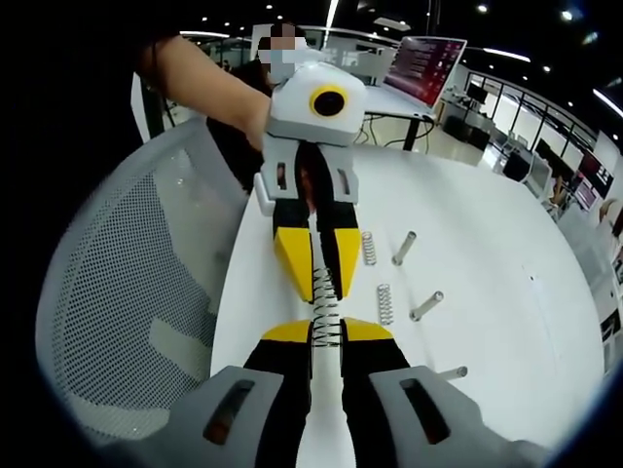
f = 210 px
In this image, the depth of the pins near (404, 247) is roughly 0.25 m.
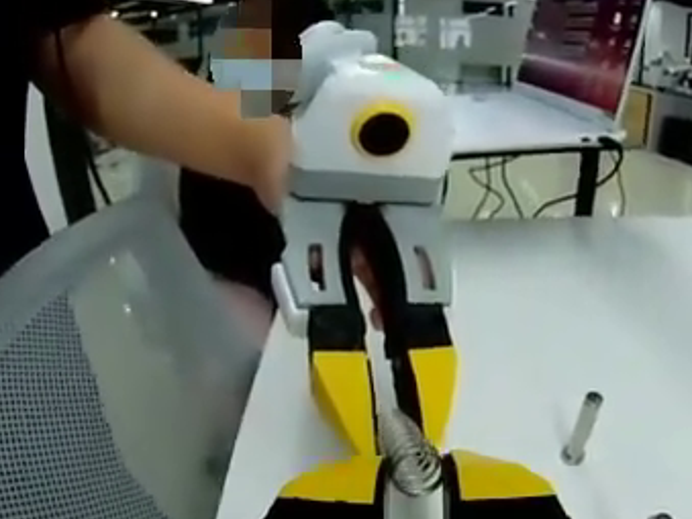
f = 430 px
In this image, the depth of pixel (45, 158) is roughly 1.77 m.
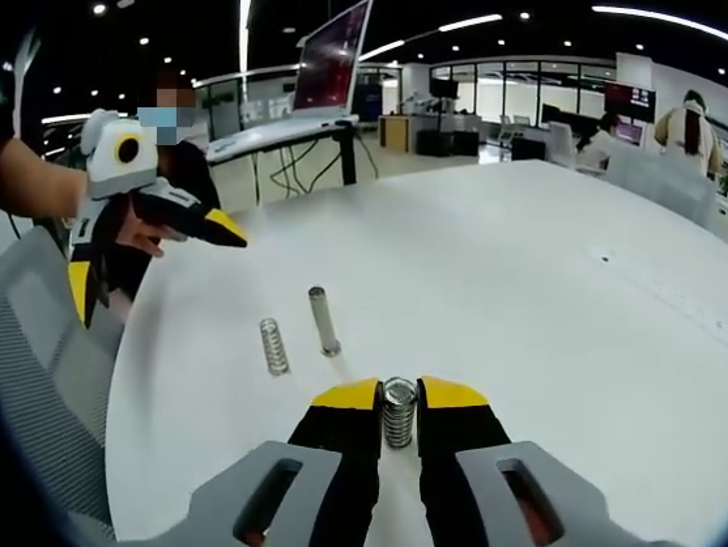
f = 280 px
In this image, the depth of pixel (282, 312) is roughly 0.25 m.
